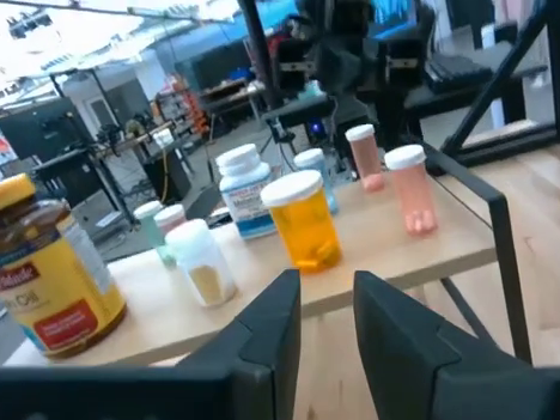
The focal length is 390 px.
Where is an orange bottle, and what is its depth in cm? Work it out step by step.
Pixel: (308, 227)
Edges: (278, 229), (331, 215)
Apparent span = √((331 − 278)² + (229 − 215)²) = 55 px
True span ≈ 4.3 cm
Depth = focal length × true span / apparent span = 390 × 4.3 / 55 = 30.5 cm
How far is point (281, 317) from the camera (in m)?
0.08
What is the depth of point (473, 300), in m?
0.39
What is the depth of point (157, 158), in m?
4.39
